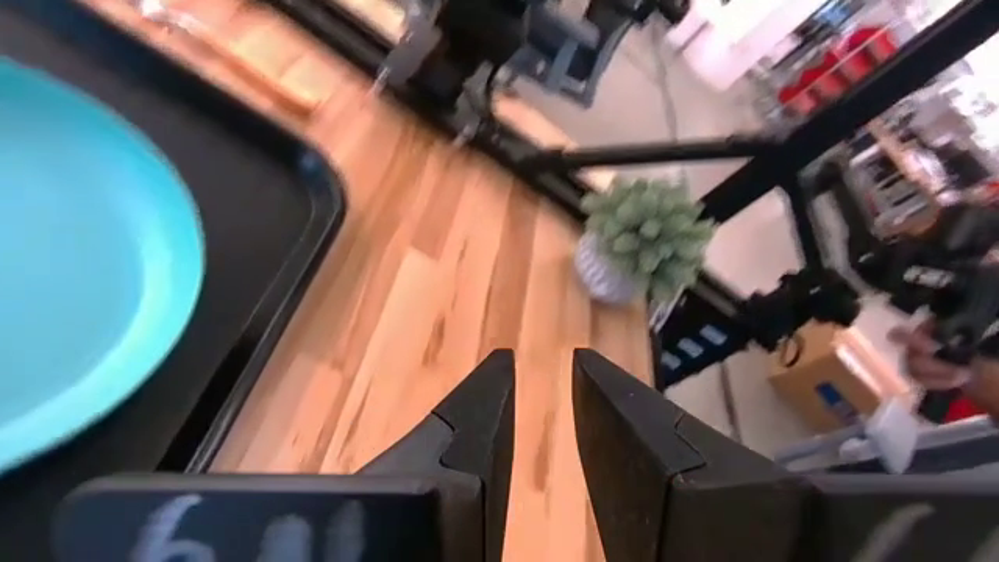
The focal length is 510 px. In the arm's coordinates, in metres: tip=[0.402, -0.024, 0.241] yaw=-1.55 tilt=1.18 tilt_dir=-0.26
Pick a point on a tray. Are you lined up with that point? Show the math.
Tray: at (261, 180)
Going straight down, the gripper lands: below the picture
Error right in the picture ~ -0.087 m
Error up in the picture ~ 0.278 m
Picture right, in the arm's axes = (cos(yaw), sin(yaw)) = (cos(-1.55), sin(-1.55)) = (0.021, -1.000)
Picture up, in the arm's axes = (-sin(yaw), cos(yaw)) = (1.000, 0.021)
Move = error right * picture right + error up * picture up = -0.087 * (0.021, -1.000) + 0.278 * (1.000, 0.021) = (0.276, 0.093) m
Target = tip + move = (0.402, -0.024) + (0.276, 0.093) = (0.678, 0.069) m
Distance to move = sqrt(0.276**2 + 0.093**2) = 0.291 m
Lined up (within 0.02 m)? 0.291 >= 0.02, so no
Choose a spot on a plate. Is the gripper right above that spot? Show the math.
Plate: at (102, 239)
Going straight down, the gripper lands: below the picture
Error right in the picture ~ -0.147 m
Error up in the picture ~ 0.164 m
Picture right, in the arm's axes = (cos(yaw), sin(yaw)) = (cos(-1.55), sin(-1.55)) = (0.021, -1.000)
Picture up, in the arm's axes = (-sin(yaw), cos(yaw)) = (1.000, 0.021)
Move = error right * picture right + error up * picture up = -0.147 * (0.021, -1.000) + 0.164 * (1.000, 0.021) = (0.161, 0.150) m
Target = tip + move = (0.402, -0.024) + (0.161, 0.150) = (0.563, 0.126) m
Distance to move = sqrt(0.161**2 + 0.150**2) = 0.220 m
Lined up (within 0.02 m)? 0.220 >= 0.02, so no
